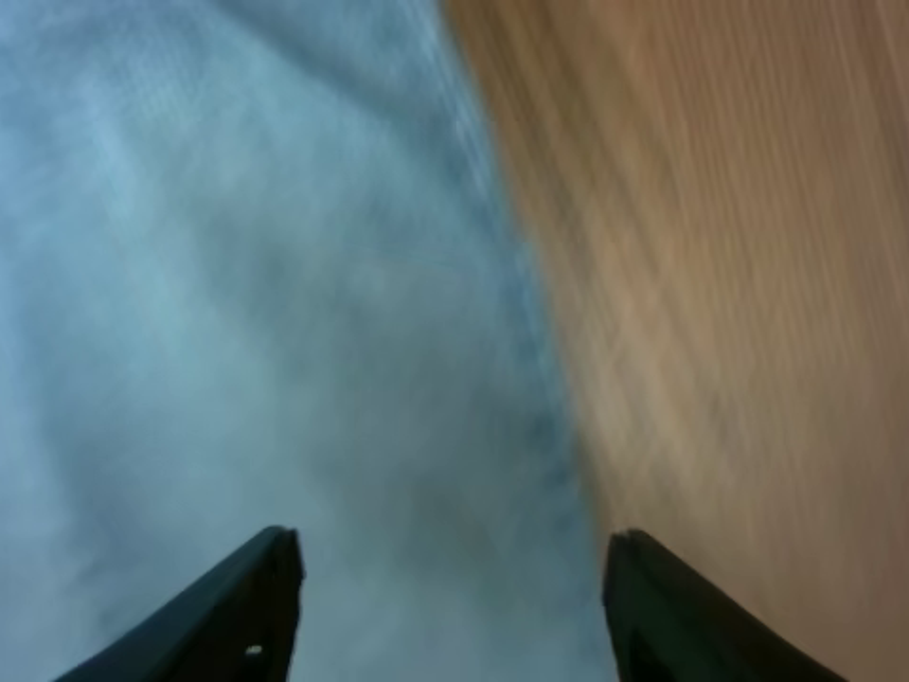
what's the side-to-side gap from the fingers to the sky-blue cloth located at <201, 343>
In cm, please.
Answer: 9.7 cm left
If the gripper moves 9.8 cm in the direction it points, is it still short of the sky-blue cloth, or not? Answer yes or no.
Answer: yes
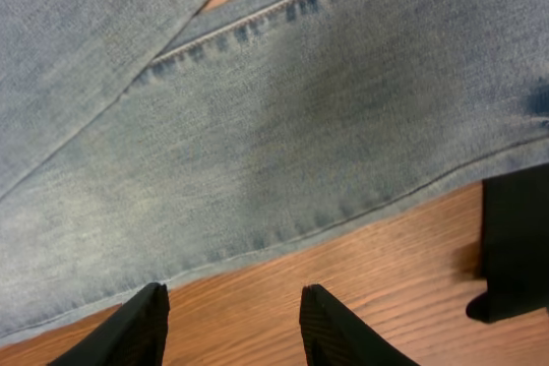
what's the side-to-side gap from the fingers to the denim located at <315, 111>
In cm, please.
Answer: 4.7 cm right
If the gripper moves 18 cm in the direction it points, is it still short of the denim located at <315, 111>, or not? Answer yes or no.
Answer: no
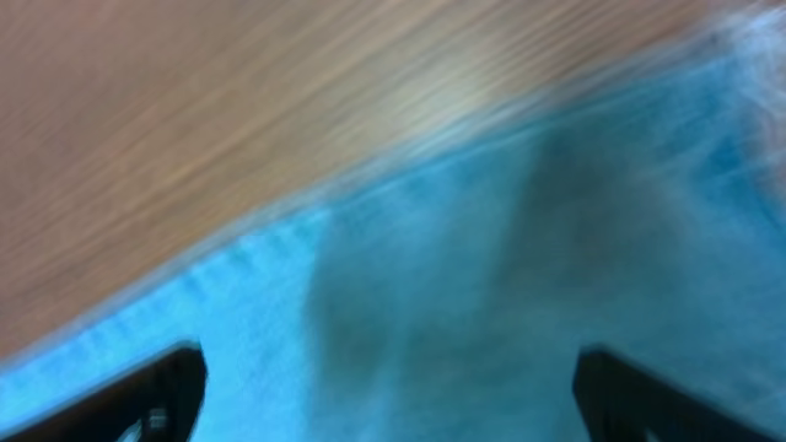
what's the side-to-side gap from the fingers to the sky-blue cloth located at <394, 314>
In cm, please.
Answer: 0.2 cm right
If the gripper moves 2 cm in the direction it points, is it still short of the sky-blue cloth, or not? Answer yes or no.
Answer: yes
